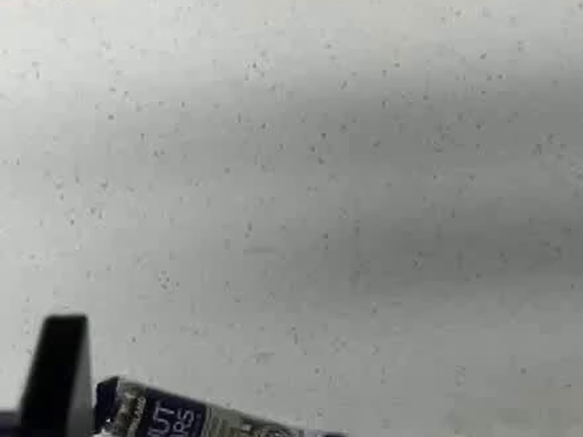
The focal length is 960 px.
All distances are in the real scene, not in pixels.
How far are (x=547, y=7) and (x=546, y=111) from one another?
0.192ft

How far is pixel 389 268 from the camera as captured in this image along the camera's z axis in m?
0.590

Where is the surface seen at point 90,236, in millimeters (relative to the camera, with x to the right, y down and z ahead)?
(-119, 11, 560)

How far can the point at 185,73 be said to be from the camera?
537mm

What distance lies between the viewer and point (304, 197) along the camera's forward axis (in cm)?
56.9

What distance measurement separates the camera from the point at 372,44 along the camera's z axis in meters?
0.545

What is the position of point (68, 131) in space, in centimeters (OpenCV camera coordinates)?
(-12.7, -5.0, 53.8)

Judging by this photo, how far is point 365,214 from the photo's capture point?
577 millimetres

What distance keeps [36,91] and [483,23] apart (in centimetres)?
25.0

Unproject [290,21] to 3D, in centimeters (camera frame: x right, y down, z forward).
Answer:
(-0.2, -10.8, 53.5)

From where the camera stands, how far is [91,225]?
21.97 inches

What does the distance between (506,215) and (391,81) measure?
109 mm

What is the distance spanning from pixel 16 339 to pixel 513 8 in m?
0.345

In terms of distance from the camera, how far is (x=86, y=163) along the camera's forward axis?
1.791 feet

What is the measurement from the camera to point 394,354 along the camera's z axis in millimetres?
610

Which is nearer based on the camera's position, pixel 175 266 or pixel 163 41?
pixel 163 41

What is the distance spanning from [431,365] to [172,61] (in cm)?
24.8

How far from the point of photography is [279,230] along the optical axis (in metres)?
0.574

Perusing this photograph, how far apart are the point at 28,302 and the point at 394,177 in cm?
23.0
